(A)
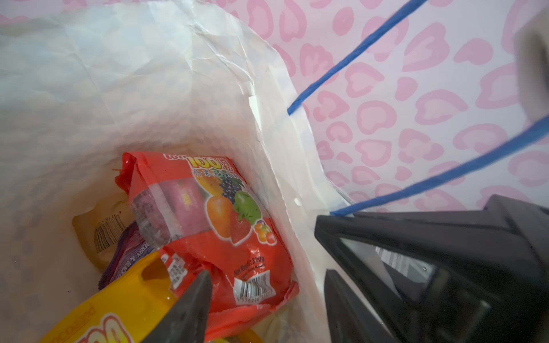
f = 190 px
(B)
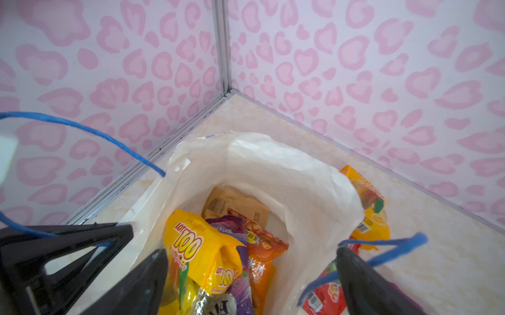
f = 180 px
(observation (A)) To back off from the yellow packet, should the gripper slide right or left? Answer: right
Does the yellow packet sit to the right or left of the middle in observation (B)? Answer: right
